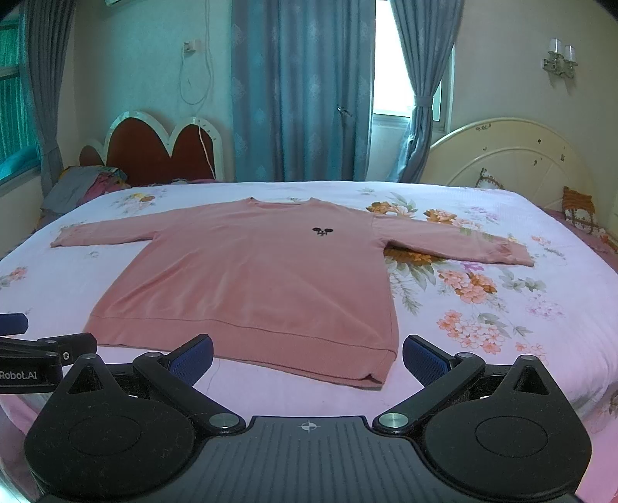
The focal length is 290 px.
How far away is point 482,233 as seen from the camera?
0.65 metres

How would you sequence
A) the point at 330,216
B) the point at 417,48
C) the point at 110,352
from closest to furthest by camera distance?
the point at 110,352 → the point at 330,216 → the point at 417,48

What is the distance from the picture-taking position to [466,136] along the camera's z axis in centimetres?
153.4

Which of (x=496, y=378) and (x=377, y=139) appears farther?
(x=377, y=139)

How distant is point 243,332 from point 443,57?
1.88 m

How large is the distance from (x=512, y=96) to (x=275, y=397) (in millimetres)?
2223

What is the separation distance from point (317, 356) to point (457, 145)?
1.81 m

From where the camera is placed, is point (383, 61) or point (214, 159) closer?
point (383, 61)

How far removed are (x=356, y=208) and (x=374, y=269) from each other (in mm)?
329

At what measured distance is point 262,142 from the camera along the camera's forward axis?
5.538 feet

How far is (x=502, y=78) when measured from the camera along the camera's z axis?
129.3 cm

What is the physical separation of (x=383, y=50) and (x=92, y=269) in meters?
1.80

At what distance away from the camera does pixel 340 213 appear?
0.75 m

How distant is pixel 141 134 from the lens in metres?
1.72

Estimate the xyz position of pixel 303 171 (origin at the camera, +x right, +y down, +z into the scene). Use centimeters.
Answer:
(-3.0, -63.3, 179.3)

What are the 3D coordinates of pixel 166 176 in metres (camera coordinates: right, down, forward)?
(-1.052, -0.686, 1.871)

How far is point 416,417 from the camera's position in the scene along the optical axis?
0.06 meters

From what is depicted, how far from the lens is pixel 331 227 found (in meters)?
0.67

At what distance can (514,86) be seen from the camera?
1296 mm

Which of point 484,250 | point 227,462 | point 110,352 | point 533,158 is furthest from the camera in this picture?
point 533,158

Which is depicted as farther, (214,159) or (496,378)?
(214,159)

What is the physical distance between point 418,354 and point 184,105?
2143mm

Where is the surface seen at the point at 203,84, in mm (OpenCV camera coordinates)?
(-718, -1254, 1576)
